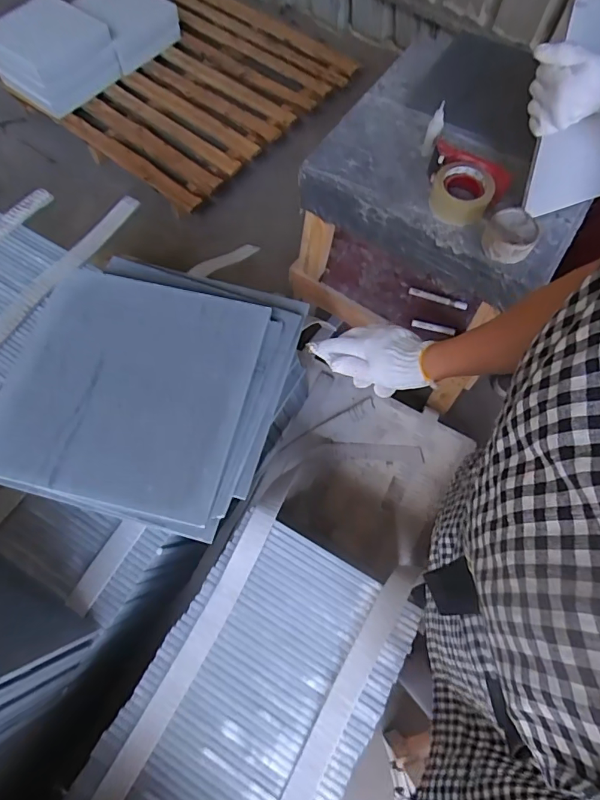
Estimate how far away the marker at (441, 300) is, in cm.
112.7
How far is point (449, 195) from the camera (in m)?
0.799
